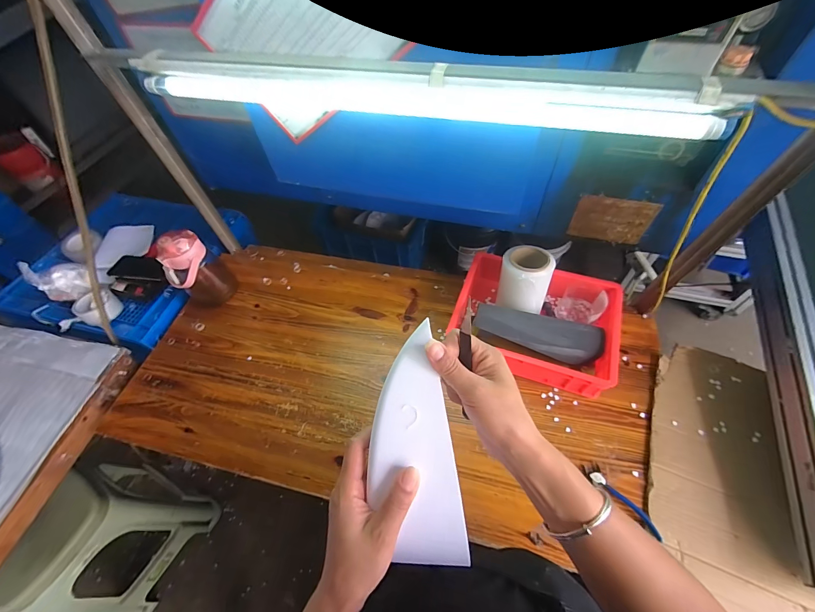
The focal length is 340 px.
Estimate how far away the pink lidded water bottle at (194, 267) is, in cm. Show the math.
Opposite edges: (160, 236), (226, 301)
True size ≈ 23.6 cm
Size in the image = sqrt((226 - 160)^2 + (301 - 236)^2) = 93 px
Distance = focal length * true size / size in the image = 340 * 23.6 / 93 = 86.3 cm
